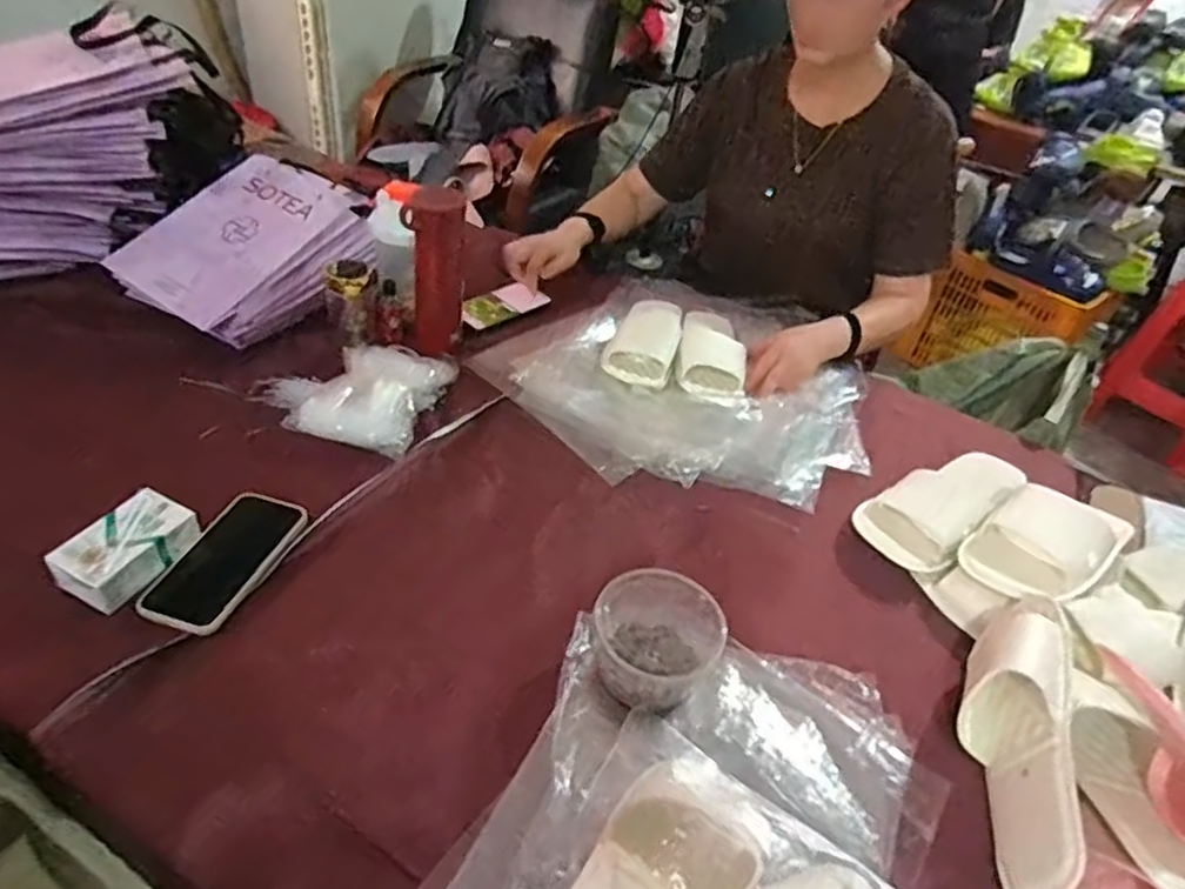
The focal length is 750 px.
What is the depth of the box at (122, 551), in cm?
71.8
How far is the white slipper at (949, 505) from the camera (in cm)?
89.8
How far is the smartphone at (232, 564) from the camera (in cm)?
74.2
